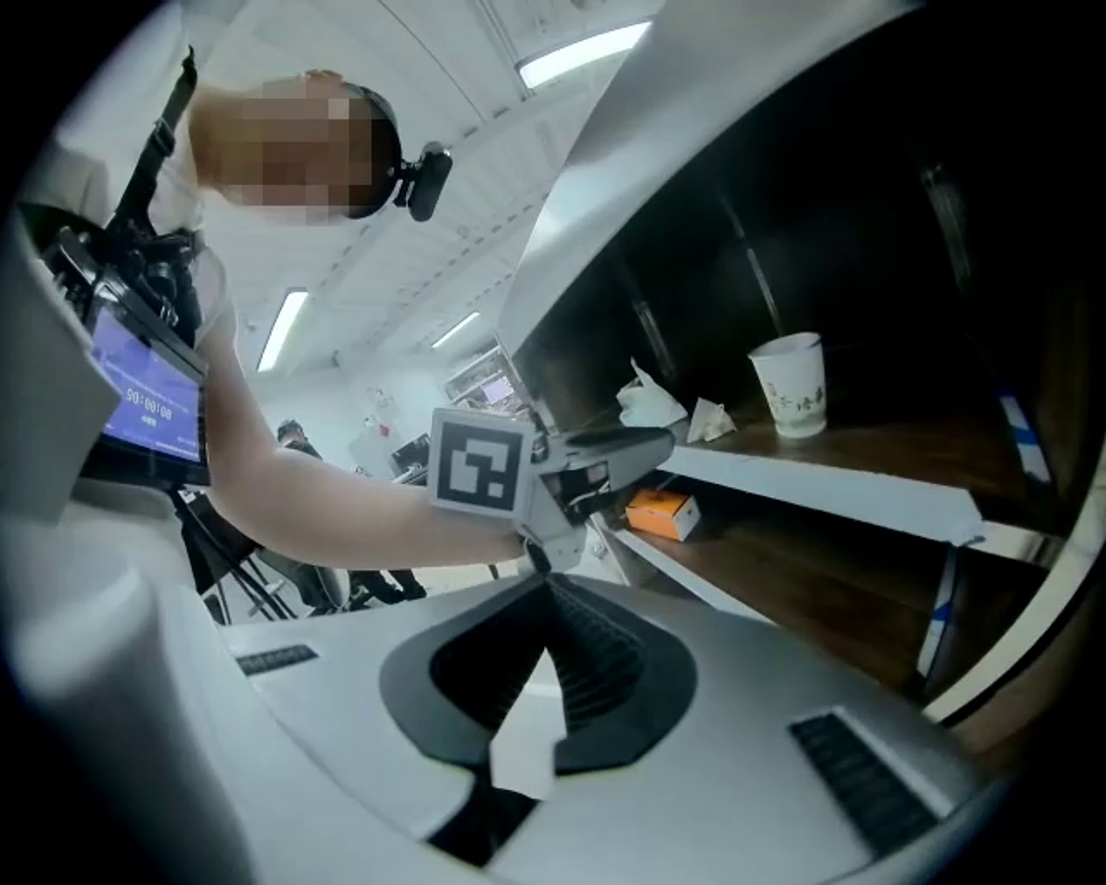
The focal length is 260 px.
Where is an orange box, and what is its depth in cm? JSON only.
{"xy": [661, 514], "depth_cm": 55.1}
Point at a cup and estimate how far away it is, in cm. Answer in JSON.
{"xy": [790, 386], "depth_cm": 18.5}
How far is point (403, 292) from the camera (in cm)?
284.4
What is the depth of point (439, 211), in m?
1.864
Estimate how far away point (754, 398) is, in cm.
32.8
